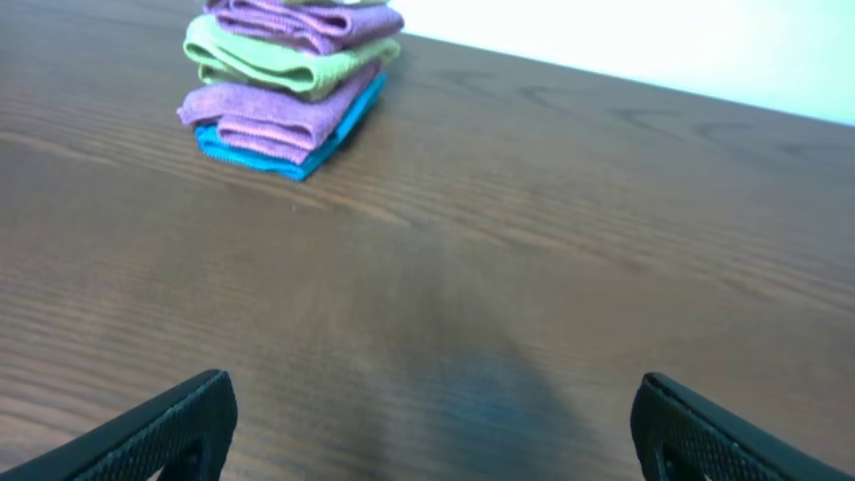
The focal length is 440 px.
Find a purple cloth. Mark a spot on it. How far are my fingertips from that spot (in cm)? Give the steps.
Where the fingertips would meet: at (427, 394), depth ≈ 9.5 cm
Purple cloth: at (318, 28), depth ≈ 30.5 cm
Ahead = object depth - fingertip depth = 30.5 - 9.5 = 21.0 cm
Right of the fingertips ≈ -7.9 cm
Down from the fingertips ≈ -18.4 cm
Distance = √(ahead² + right² + down²) = √(21.0² + (-7.9)² + (-18.4)²) = 29.0 cm
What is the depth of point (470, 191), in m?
0.357
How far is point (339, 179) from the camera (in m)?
0.345
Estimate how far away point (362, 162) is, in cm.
36.4
